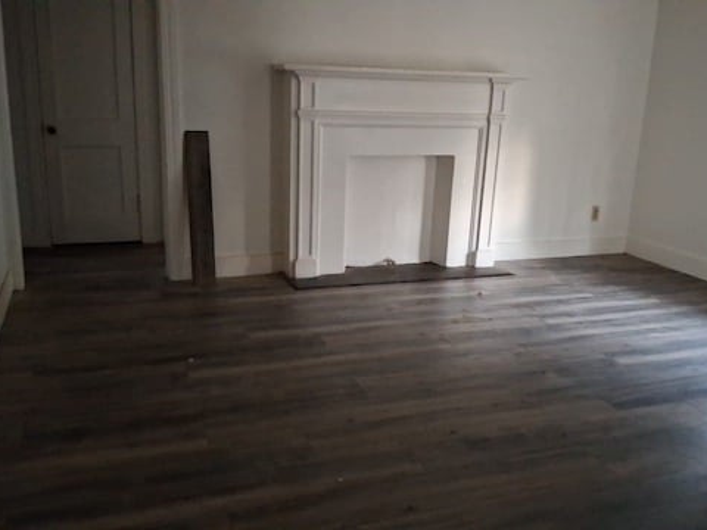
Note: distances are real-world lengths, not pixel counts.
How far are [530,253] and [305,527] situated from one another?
4061mm

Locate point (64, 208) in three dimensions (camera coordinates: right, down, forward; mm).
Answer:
(-2308, -452, 5691)

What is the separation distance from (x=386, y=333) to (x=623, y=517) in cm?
181

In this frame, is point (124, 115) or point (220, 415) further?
point (124, 115)

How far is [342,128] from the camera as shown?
4.84 metres

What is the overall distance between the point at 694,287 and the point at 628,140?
4.62 ft

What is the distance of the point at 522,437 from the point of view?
2788 mm

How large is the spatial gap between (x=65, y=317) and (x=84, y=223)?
1.98 metres

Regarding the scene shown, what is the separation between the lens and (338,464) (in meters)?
2.54

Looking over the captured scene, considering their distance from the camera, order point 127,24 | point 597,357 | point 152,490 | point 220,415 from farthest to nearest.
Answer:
point 127,24
point 597,357
point 220,415
point 152,490

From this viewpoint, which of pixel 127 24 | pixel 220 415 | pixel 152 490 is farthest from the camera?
pixel 127 24

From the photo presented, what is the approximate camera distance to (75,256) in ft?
17.7

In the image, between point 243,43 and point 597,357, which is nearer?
point 597,357

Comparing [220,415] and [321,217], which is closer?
[220,415]

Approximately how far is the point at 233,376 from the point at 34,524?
125cm

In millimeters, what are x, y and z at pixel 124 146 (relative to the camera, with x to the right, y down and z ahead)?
(-1841, -953, 5743)

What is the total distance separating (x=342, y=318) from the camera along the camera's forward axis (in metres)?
4.14

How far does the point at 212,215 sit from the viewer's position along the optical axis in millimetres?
4731

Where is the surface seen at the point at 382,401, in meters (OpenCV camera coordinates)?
(0.12, 0.58, 3.06)

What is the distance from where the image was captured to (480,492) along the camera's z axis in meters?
2.40

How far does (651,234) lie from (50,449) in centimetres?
486

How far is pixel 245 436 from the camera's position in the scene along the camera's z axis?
8.90 feet

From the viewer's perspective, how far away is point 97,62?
5.51m
